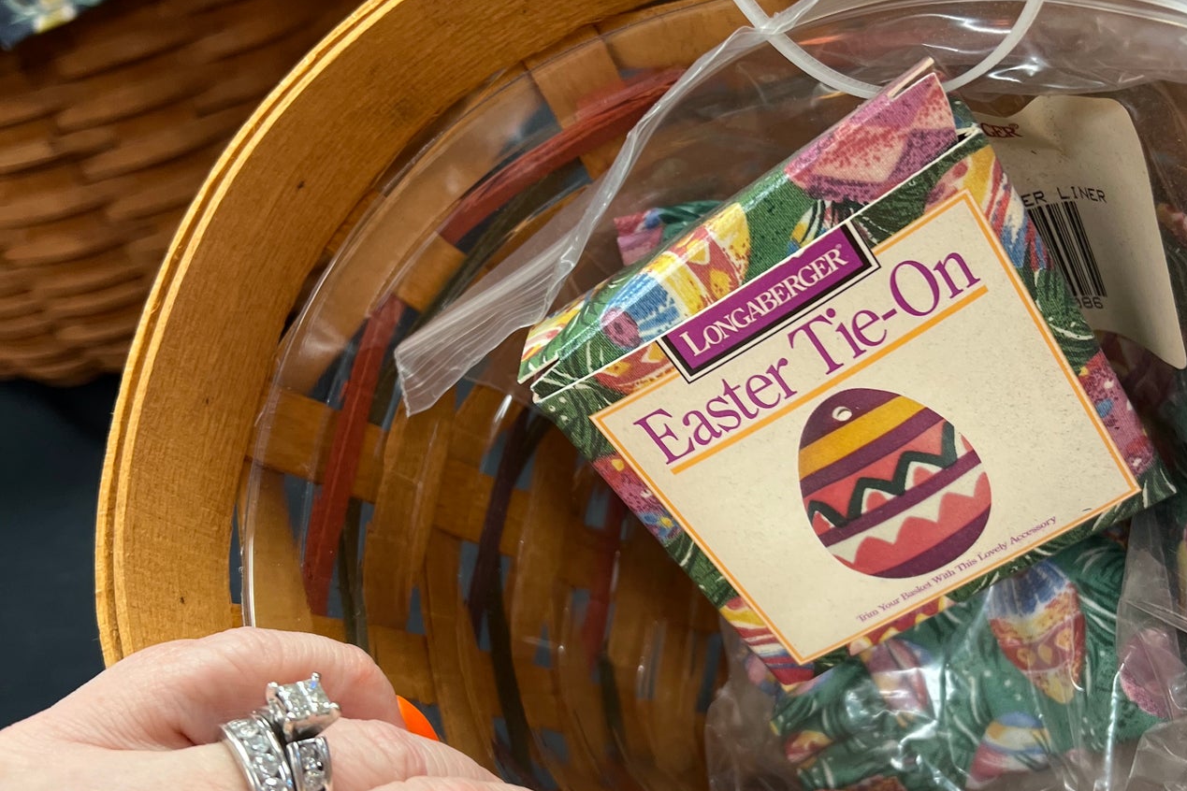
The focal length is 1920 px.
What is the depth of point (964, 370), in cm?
31.8
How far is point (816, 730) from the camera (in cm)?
36.5
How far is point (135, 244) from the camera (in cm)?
46.6
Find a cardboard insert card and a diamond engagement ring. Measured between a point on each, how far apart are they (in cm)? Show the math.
Cardboard insert card: at (853, 388), depth ≈ 31.9 cm
Diamond engagement ring: at (285, 753), depth ≈ 25.8 cm
Gap in the image plane ≈ 9.7 cm
Depth gap = 31.9 - 25.8 = 6.1 cm
Distance = √(gap in the image plane² + depth gap²) = √(9.7² + 6.1²) = 11.5 cm
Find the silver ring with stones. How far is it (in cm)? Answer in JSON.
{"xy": [264, 769], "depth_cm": 25.5}
